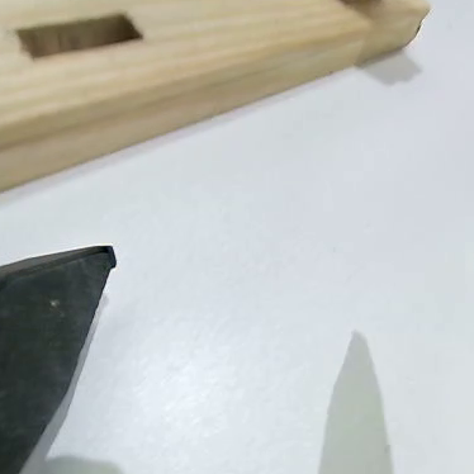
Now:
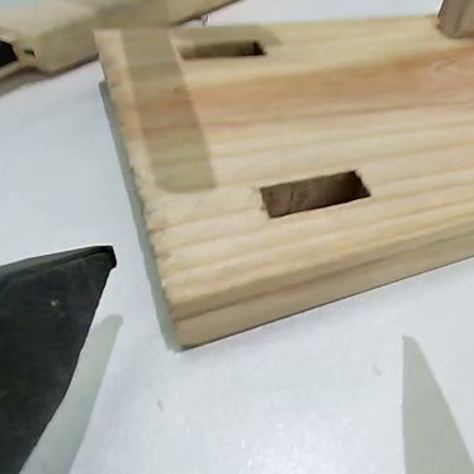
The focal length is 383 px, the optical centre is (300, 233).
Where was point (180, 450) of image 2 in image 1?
out of view
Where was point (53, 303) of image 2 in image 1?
on the gripper
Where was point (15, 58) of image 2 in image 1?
out of view
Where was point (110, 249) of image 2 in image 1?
on the gripper
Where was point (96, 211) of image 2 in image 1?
out of view
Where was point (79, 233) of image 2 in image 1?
out of view
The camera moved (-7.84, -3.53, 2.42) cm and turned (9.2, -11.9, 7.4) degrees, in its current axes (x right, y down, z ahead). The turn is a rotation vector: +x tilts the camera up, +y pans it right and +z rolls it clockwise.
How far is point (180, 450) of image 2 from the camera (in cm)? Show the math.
Match in image 1: out of view, so can't triangulate
Depth ≈ 9.4 cm
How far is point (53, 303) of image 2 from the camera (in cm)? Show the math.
Match in image 1: it moves with the camera, so can't triangulate
Depth ≈ 7.6 cm
